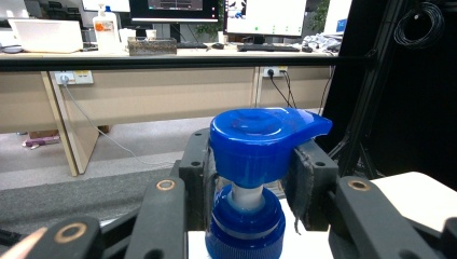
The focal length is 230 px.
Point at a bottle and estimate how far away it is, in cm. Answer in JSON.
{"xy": [105, 24], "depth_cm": 121.4}
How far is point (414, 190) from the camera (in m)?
0.503
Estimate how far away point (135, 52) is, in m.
1.309
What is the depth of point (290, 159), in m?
0.091
